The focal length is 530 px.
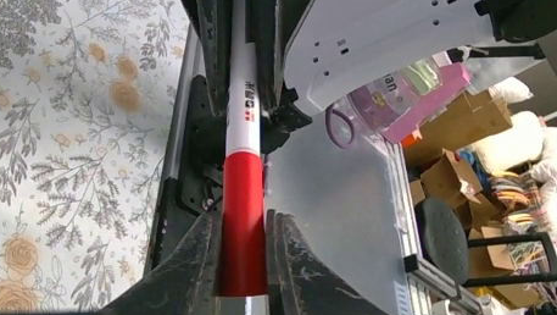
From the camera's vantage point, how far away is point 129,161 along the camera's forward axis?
1.743ft

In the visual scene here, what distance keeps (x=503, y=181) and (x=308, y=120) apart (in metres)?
3.484

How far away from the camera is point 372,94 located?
0.977 m

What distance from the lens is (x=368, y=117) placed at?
0.993m

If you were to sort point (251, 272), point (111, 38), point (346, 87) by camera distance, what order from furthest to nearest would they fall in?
point (111, 38) → point (346, 87) → point (251, 272)

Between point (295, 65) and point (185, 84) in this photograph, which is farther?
point (185, 84)

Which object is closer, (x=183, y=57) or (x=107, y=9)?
(x=107, y=9)

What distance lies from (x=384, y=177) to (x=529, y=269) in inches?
92.97

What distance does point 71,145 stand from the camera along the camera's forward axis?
0.484 meters

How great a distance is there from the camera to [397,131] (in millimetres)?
1084

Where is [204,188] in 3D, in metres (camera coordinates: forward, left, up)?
(0.589, 0.084, -0.035)

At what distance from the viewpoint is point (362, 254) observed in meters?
0.826

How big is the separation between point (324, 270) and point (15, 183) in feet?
1.301

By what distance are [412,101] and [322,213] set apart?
315mm

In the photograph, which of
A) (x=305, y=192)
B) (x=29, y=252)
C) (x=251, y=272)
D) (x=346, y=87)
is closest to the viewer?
(x=251, y=272)

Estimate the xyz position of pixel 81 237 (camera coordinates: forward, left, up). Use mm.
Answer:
(451, 173, -70)

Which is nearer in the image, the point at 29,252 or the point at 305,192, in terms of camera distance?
the point at 29,252

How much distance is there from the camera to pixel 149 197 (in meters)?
0.533

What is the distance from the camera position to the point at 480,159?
3697mm

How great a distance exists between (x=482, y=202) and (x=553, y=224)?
465 millimetres

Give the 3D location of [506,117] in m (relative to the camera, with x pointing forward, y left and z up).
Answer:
(3.255, -1.391, 0.243)

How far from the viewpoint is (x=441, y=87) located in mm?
1008

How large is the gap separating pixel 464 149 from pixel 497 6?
11.059 feet
